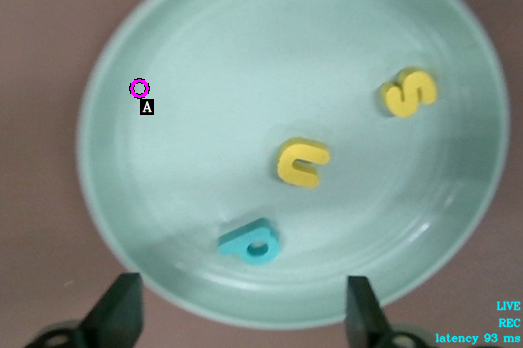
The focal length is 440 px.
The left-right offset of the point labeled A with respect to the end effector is 5.0 centimeters to the left.
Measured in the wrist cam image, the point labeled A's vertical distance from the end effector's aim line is 7.6 centimeters up.
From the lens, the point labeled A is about 19.6 centimeters away.
